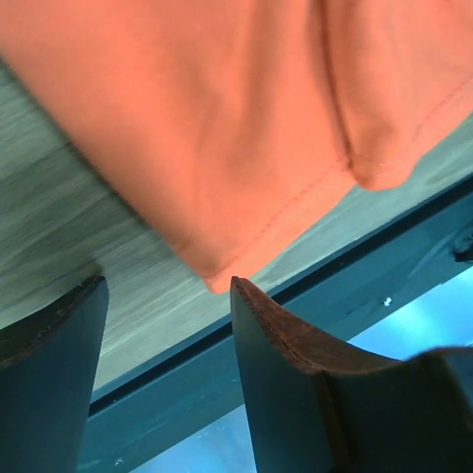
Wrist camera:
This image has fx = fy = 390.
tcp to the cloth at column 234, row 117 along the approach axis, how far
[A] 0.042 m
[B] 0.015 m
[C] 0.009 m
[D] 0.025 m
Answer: [D]
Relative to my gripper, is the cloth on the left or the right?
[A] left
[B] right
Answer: [B]
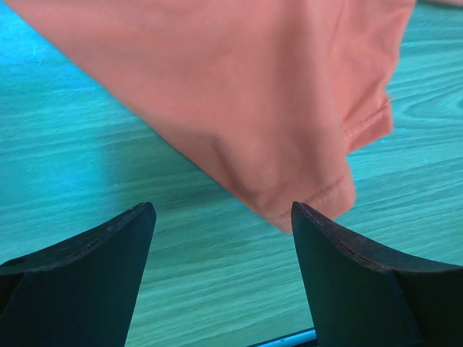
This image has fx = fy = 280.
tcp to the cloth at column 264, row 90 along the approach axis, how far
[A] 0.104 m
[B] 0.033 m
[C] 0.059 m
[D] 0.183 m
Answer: [C]
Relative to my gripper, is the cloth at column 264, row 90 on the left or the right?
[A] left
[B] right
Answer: [B]
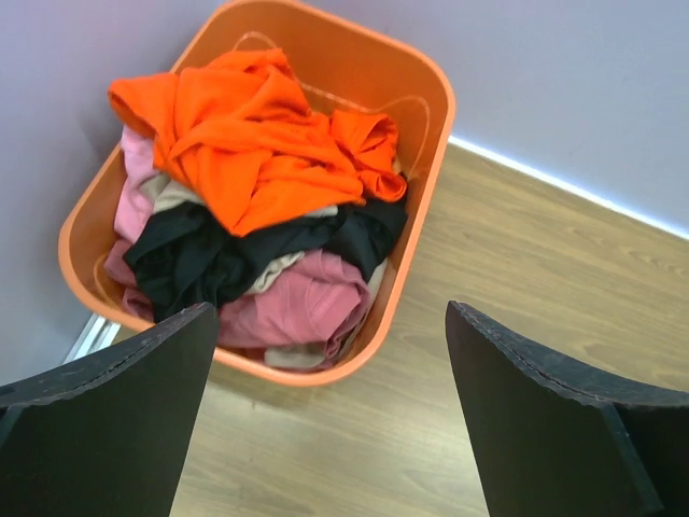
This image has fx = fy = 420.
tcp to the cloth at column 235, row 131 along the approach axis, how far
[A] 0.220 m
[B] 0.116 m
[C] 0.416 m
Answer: [A]
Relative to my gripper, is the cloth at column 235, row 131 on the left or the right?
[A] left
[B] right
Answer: [A]
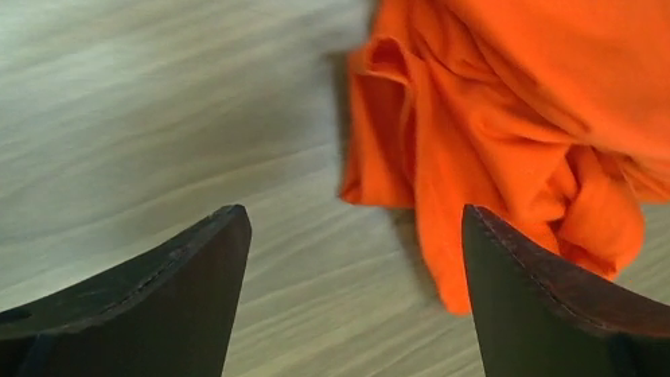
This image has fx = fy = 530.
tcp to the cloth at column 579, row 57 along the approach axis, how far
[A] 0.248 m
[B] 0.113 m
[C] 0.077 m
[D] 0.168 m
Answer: [C]
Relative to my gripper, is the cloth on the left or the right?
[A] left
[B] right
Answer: [B]
